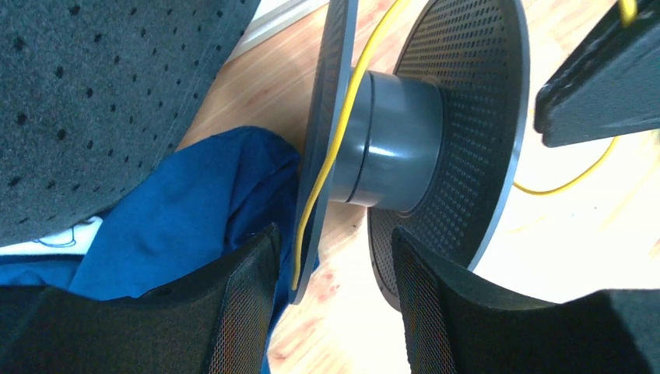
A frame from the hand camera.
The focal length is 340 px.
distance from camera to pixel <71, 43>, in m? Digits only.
0.115
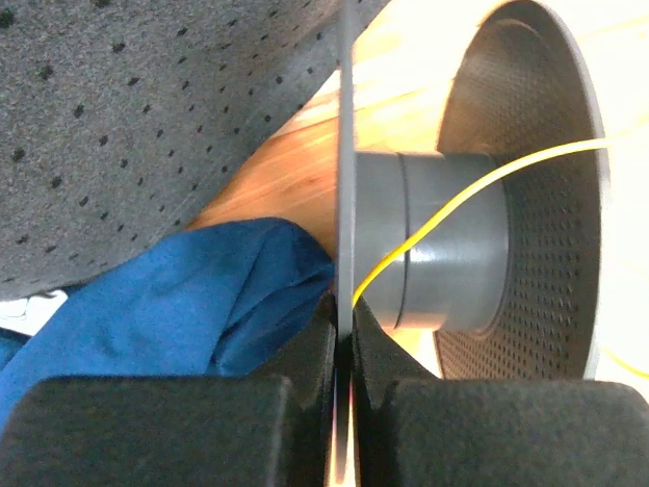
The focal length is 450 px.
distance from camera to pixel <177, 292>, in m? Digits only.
0.235
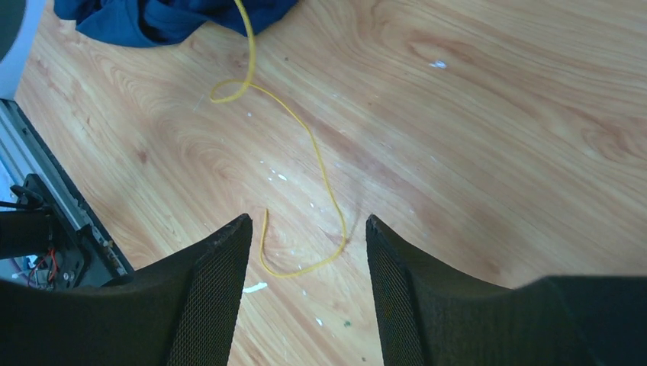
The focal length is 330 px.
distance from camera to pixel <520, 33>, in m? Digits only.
0.209
